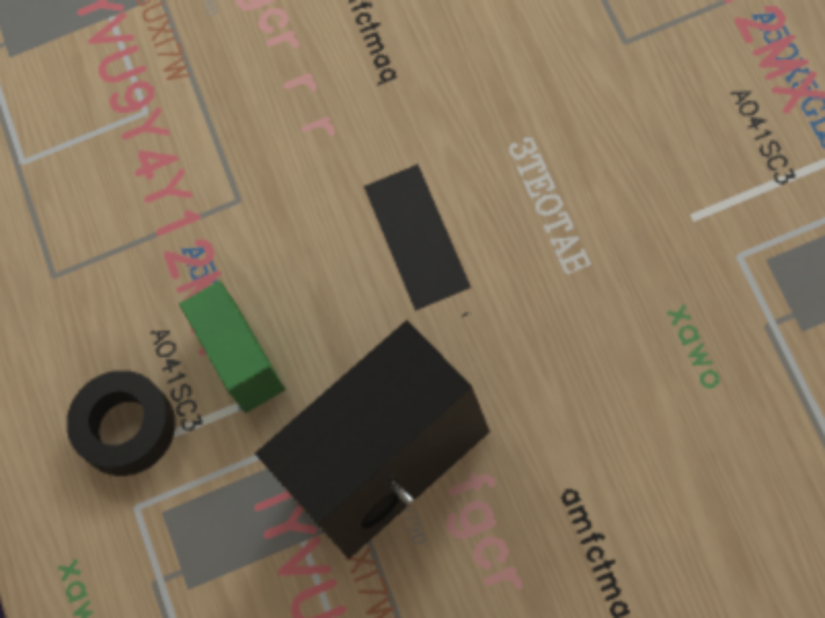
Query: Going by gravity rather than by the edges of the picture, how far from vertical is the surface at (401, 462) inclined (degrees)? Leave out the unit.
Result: 1
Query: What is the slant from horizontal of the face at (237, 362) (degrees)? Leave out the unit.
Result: 0
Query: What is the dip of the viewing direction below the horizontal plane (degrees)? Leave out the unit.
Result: 66
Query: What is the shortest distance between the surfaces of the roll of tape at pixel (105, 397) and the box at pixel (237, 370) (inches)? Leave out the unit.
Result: 1.4
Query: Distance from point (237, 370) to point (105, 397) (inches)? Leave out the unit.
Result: 3.4
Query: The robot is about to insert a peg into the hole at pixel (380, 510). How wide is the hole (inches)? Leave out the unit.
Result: 1.1
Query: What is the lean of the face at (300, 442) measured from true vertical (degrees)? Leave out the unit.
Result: 90
